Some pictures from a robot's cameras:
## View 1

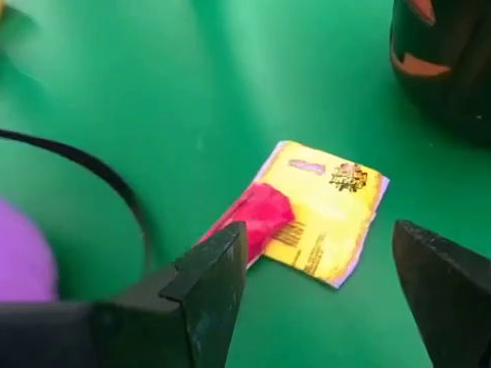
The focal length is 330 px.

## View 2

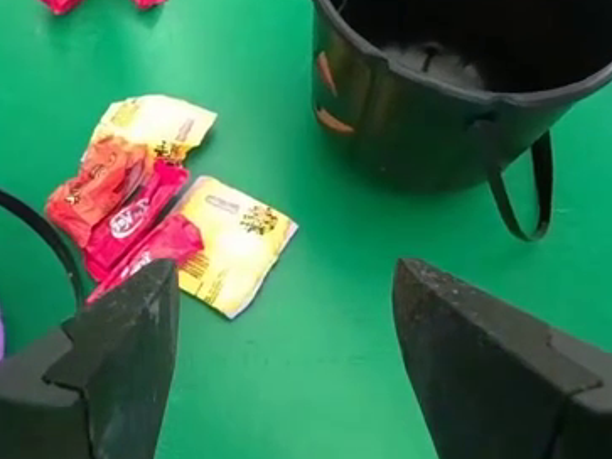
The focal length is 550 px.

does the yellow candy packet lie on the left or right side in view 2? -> Left.
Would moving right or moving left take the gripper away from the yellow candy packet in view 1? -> Left.
